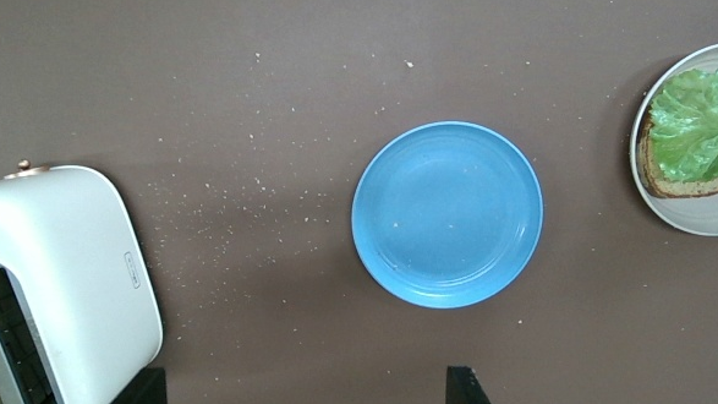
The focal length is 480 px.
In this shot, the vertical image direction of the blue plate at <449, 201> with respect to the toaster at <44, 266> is up.
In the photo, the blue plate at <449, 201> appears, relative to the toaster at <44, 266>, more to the right.
